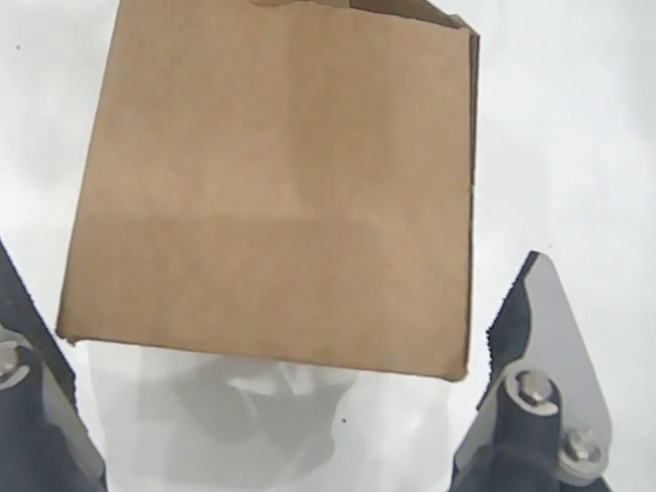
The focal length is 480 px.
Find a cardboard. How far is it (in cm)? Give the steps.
Pixel: (277, 197)
Edges: (95, 116), (473, 155)
Size in pixels = sqrt((473 - 95)^2 + (155 - 116)^2) = 380 px
True size ≈ 8.1 cm
Distance = focal length * true size / size in pixels = 480 * 8.1 / 380 = 10.2 cm
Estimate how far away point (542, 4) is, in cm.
21.1
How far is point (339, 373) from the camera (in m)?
0.169
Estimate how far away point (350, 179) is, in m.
0.102
